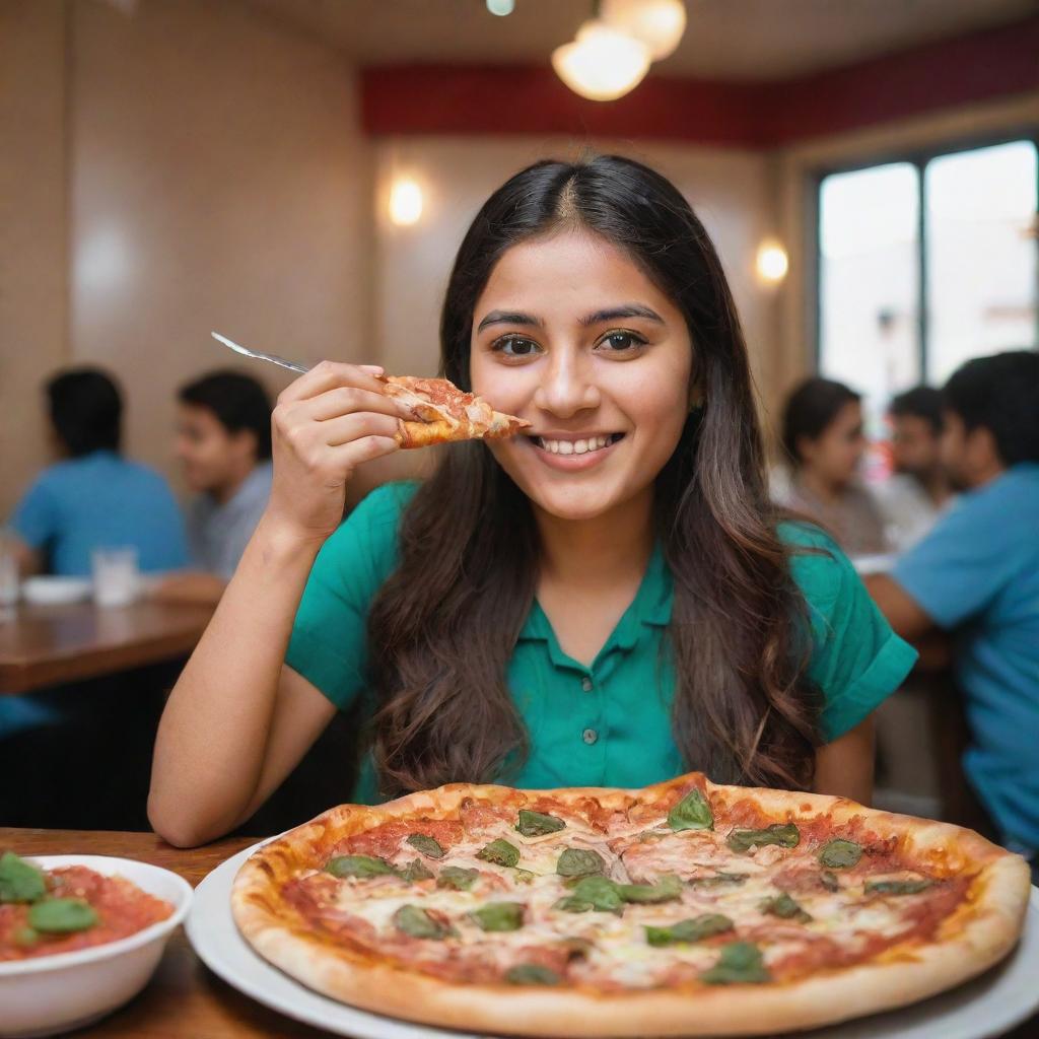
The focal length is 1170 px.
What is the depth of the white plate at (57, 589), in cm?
433.2
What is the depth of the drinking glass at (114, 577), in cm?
428.5
